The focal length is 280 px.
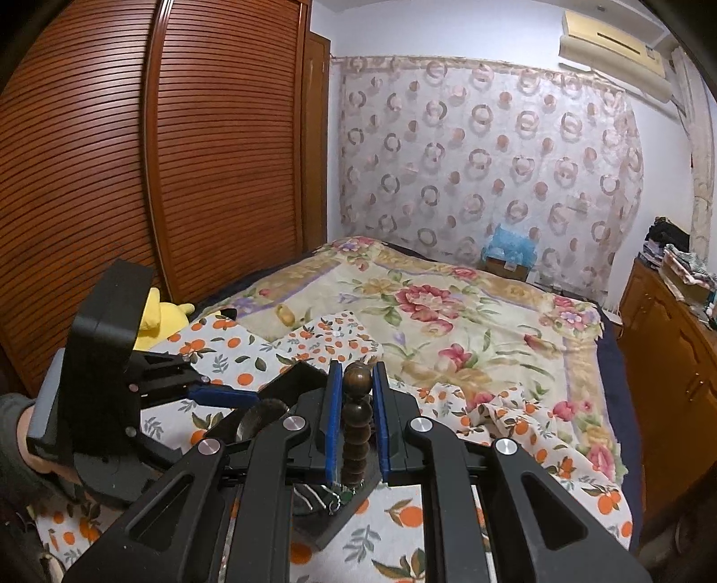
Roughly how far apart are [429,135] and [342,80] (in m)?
0.876

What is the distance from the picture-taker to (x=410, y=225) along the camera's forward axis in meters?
2.029

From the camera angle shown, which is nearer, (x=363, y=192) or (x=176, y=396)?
(x=176, y=396)

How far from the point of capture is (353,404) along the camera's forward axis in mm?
113

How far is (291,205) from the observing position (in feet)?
4.031

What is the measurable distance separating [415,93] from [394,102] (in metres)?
0.174

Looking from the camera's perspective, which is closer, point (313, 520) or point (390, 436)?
point (390, 436)

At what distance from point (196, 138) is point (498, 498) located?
3.461 ft

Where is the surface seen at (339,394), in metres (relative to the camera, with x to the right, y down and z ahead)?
(-0.006, 0.034, 0.098)

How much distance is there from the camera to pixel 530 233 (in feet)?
5.212

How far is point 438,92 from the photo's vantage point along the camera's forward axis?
4.735 ft

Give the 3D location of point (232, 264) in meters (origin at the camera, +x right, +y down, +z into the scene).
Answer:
(-0.502, -0.153, 1.030)

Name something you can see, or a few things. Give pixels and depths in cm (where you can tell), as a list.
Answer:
- dark wooden bead bracelet (357,426)
- box (340,516): 14.7 cm
- yellow plush (158,319): 56.0 cm

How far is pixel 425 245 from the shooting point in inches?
80.29

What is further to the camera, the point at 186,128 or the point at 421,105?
the point at 421,105

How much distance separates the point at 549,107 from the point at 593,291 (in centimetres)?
127.9

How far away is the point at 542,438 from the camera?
0.337m

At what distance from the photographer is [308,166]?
4.009ft
